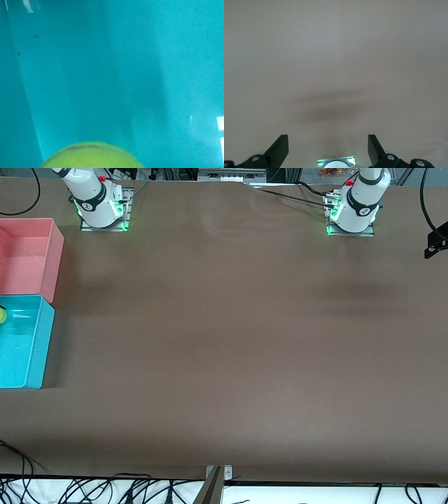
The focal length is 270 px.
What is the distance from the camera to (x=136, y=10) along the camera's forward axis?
0.647 feet

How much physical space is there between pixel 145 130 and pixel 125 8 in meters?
0.094

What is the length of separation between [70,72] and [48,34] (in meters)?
0.034

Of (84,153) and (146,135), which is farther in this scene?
(146,135)

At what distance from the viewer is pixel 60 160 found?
11.3 cm

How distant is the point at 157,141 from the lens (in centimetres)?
20.6

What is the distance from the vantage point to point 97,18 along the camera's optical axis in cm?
20.2

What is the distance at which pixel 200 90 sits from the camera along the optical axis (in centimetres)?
19.8

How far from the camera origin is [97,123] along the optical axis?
0.691 feet

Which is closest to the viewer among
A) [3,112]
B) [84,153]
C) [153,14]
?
[84,153]

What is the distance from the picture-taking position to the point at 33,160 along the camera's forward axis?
0.198 meters

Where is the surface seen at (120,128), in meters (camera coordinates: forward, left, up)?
(0.209, -0.006, -0.035)

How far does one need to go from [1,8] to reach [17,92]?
65 millimetres

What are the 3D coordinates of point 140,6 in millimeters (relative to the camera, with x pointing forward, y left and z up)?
(197, -21, 57)

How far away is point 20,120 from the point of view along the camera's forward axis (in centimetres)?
19.5

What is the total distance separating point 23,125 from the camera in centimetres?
19.8

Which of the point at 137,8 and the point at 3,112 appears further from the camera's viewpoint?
the point at 137,8

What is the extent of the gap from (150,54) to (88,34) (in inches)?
1.93

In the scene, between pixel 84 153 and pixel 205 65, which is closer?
pixel 84 153

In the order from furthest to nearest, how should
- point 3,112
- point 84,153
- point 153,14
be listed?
1. point 153,14
2. point 3,112
3. point 84,153

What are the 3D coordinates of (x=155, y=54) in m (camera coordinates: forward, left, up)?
(0.199, -0.033, 0.022)

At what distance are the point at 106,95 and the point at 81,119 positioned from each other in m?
0.027

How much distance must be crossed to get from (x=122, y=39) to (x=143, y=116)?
6.1cm
